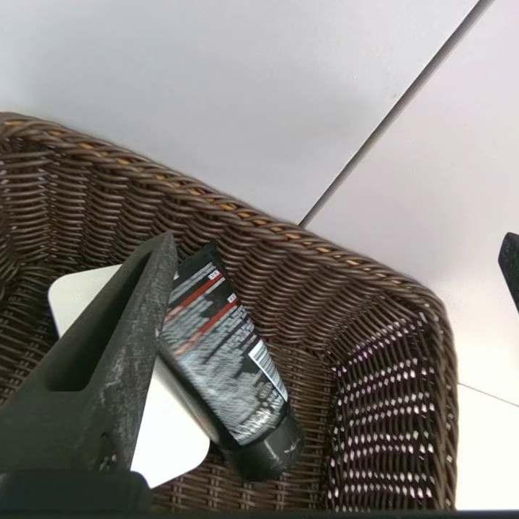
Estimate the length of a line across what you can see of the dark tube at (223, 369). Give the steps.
True size ≈ 5.7 cm
Edge pixels: (176, 393), (266, 349)
Apparent size = sqrt((266 - 176)^2 + (393 - 349)^2) = 100 px
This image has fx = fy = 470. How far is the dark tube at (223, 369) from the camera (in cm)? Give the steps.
Distance from the camera = focal length * true size / apparent size = 470 * 5.7 / 100 = 26.8 cm
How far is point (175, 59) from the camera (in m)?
0.21
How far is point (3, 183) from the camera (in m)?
0.26
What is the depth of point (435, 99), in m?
0.20
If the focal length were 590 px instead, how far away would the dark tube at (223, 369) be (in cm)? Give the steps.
Distance from the camera = focal length * true size / apparent size = 590 * 5.7 / 100 = 33.6 cm
